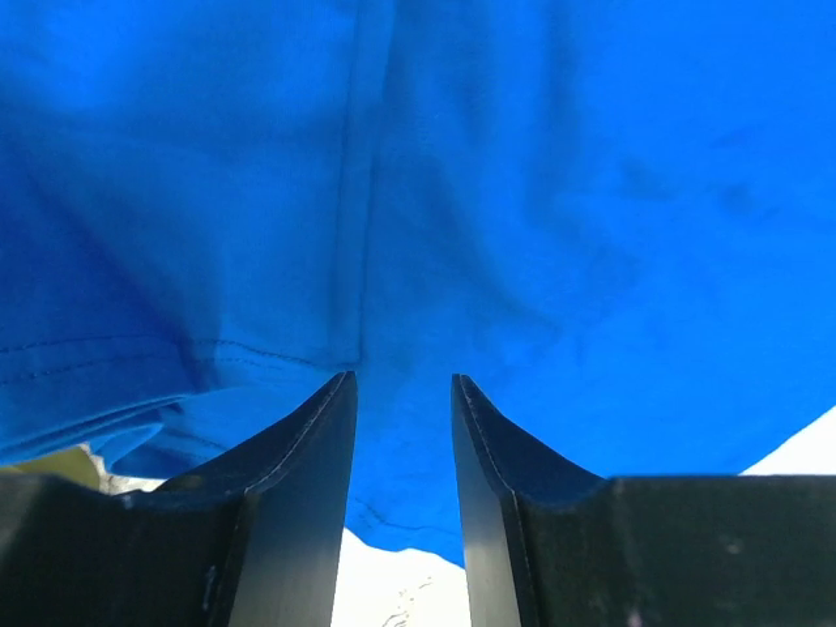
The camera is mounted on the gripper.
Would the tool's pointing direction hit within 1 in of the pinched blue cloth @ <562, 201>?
No.

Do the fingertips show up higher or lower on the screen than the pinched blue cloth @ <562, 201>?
Lower.

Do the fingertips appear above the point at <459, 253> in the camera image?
No.

